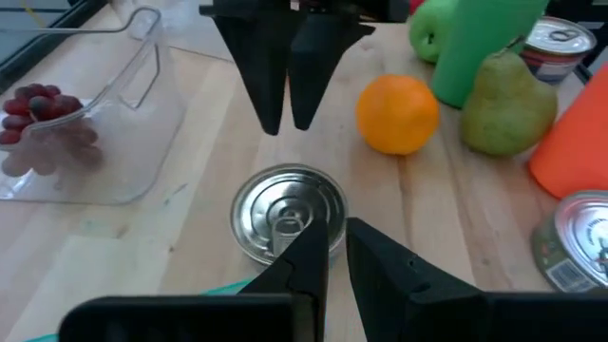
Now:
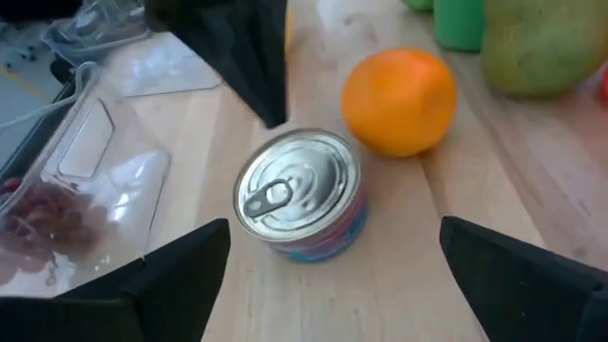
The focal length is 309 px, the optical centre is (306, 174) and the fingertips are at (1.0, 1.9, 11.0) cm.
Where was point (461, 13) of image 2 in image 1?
[456, 77]
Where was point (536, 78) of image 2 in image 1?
[491, 141]
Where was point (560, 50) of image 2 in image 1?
[512, 129]
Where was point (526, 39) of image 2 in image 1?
[494, 113]
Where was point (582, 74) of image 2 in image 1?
[519, 149]
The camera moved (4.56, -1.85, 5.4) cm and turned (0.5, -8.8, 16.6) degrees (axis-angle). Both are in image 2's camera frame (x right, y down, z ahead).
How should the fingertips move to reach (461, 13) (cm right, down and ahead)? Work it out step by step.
Same point in image 1: (456, 77)
Lens distortion: small
Without the rotation = (456, 77) rotated by (-0.5, 8.8, -16.6) degrees = (481, 23)
Parallax in x = 481 - 461 = 20 px
Pixels from centre = 481 - 306 = 175 px
Depth = (focal length × move right - pixels from centre × move ahead) / parallax = (309 × 4.56 - 175 × 5.4) / 20 = (1409.04 - 945) / 20 = 464.04 / 20 = 23.2 cm
Right of the camera ≈ 11.8 cm
Down from the camera ≈ -12.2 cm
Offset = (right, down, depth) - fingertips = (11.8, -12.2, 23.2) - (1.0, 1.9, 11.0) = (10.8, -14.1, 12.2) cm
Between the fingers? no
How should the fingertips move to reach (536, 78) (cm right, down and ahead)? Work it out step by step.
Same point in image 1: (491, 141)
Lens distortion: small
Without the rotation = (491, 141) rotated by (-0.5, 8.8, -16.6) degrees = (542, 76)
Parallax in x = 542 - 536 = 6 px, too small to triangulate
Estimated depth ≈ 19.8 cm
Right of the camera ≈ 14.9 cm
Down from the camera ≈ -6.3 cm
Offset = (right, down, depth) - fingertips = (14.9, -6.3, 19.8) - (1.0, 1.9, 11.0) = (13.9, -8.2, 8.8) cm
Between the fingers? no
